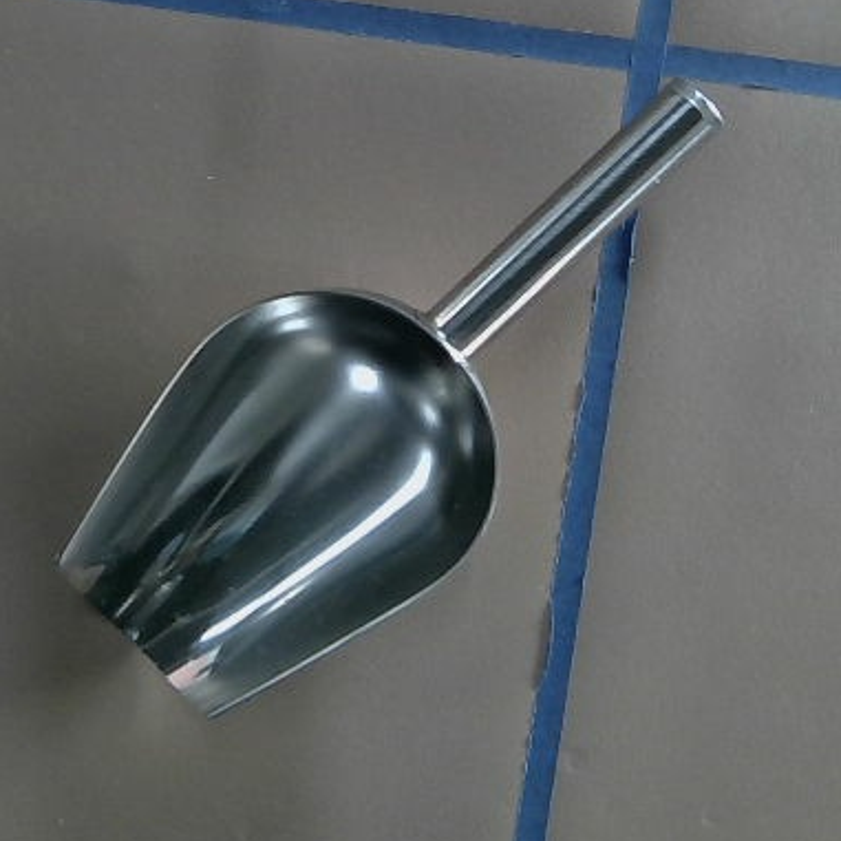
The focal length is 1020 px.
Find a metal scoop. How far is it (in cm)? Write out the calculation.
Pixel: (307, 473)
Edge pixels: (135, 643), (698, 92)
Size in the image = sqrt((698 - 135)^2 + (643 - 92)^2) = 788 px
Real size: about 23.6 cm
Depth = focal length * real size / size in the image = 1020 * 23.6 / 788 = 30.5 cm
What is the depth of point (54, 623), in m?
0.338
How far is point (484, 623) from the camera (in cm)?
33.5
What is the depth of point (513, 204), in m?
0.328
